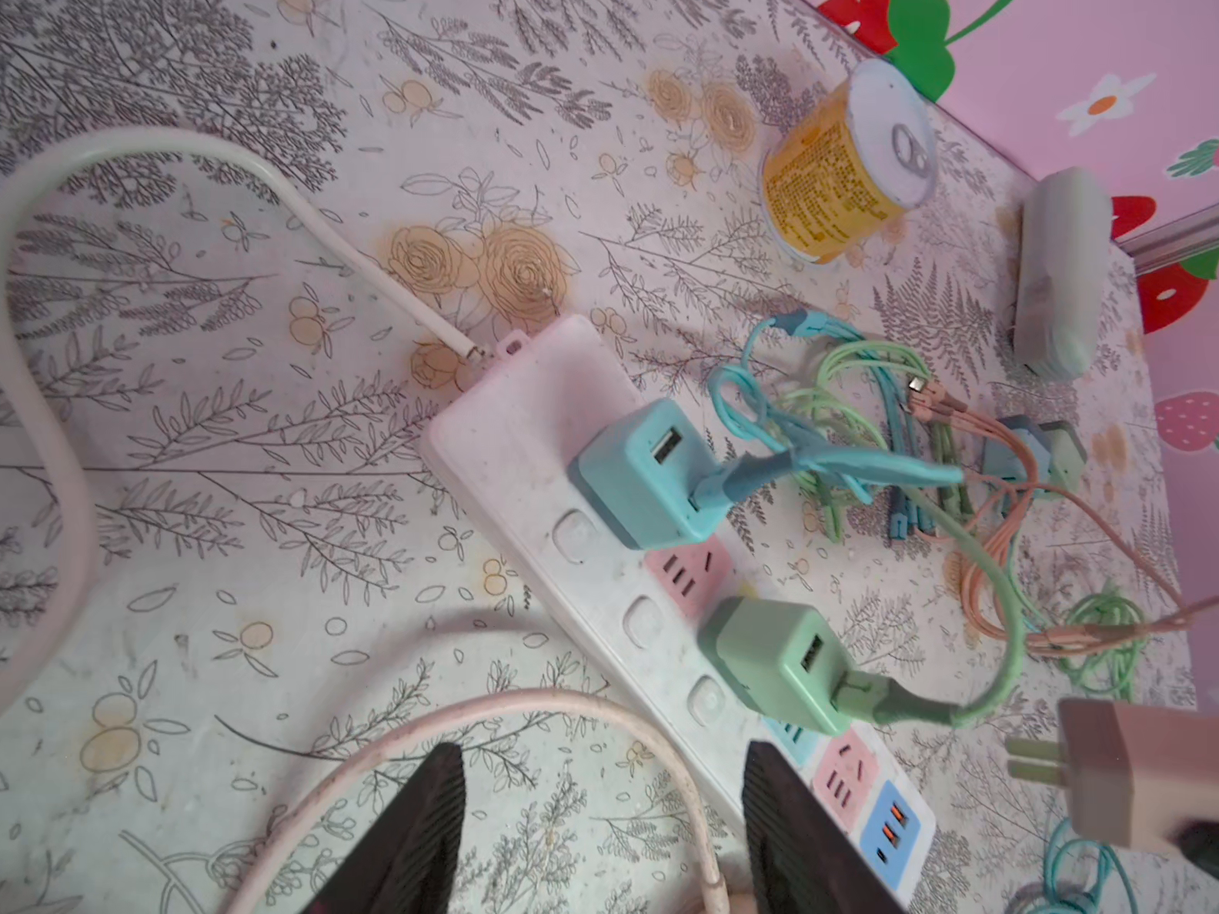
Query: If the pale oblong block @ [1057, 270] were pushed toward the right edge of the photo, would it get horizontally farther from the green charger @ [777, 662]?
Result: Yes
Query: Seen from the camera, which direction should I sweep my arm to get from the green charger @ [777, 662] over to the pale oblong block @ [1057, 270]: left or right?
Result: Right
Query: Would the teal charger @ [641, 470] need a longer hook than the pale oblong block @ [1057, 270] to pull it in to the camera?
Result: No
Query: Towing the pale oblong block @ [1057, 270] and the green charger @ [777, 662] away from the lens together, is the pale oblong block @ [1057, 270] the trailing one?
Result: No
